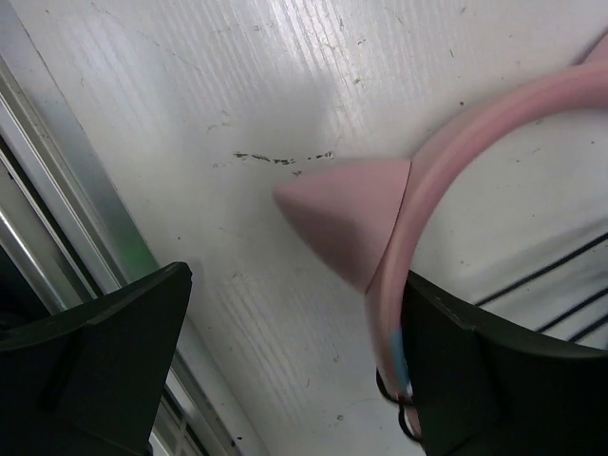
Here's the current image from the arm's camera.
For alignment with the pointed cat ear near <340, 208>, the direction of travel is right.
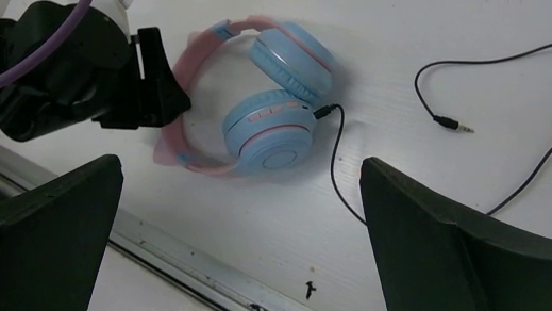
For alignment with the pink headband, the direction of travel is left.
